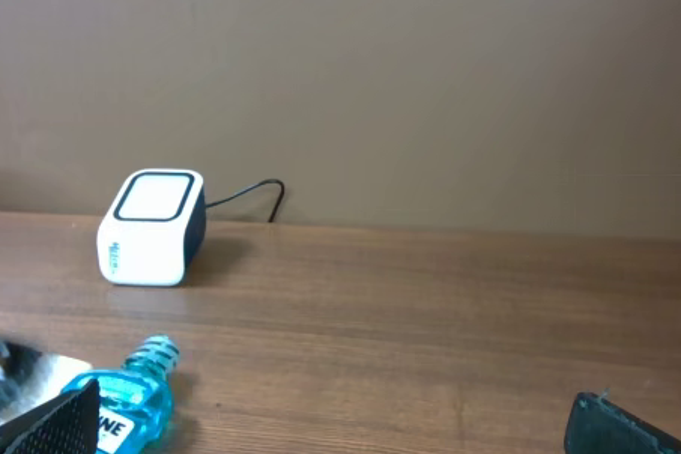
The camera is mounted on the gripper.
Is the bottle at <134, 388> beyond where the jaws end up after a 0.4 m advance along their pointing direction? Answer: No
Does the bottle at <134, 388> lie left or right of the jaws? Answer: left
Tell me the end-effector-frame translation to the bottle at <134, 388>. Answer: Left: 0.126 m, then down: 0.144 m, then forward: 0.166 m
